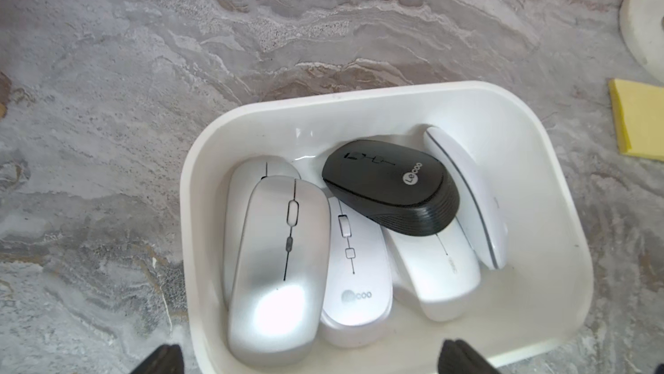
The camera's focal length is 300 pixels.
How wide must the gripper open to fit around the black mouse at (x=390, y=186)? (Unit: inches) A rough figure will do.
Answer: around 2 inches
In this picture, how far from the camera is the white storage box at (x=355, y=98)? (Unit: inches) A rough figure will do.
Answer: around 8 inches
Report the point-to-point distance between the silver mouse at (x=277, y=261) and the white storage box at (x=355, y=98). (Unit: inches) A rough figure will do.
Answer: around 4 inches
